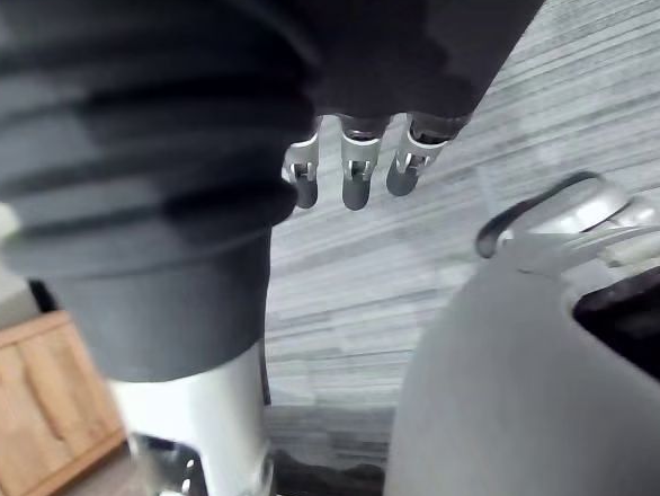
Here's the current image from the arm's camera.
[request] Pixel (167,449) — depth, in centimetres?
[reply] 6.4 cm.
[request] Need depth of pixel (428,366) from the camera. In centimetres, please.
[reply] 11.0 cm.
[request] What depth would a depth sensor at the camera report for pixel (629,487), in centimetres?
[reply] 8.0 cm.
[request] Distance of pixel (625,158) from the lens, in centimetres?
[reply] 47.4 cm.
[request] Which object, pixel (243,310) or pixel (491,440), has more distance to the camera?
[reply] Pixel (491,440).
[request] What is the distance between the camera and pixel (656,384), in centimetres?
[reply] 10.4 cm.
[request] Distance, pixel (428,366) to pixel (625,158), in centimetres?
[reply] 53.6 cm.
